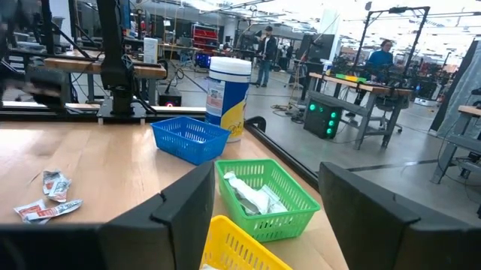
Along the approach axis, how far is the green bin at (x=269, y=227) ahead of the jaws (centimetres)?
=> Around 17.4 cm forward.
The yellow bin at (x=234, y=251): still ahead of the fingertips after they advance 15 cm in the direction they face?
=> no
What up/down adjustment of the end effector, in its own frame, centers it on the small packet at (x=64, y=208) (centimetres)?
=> Move the gripper 16.3 cm down.
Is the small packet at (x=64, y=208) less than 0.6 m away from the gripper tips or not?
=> yes
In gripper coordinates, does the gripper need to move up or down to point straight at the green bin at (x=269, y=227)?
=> Move down.
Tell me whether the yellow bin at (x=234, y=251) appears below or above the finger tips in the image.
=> The yellow bin at (x=234, y=251) appears below the finger tips in the image.
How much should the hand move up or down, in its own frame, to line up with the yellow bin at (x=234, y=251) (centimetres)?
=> It's 15.9 cm down in the gripper's frame.
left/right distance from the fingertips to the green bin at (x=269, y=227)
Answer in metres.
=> Around 0.028 m right.
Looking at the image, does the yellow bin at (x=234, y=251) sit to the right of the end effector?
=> no
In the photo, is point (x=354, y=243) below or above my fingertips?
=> In the photo, point (x=354, y=243) is below the fingertips.
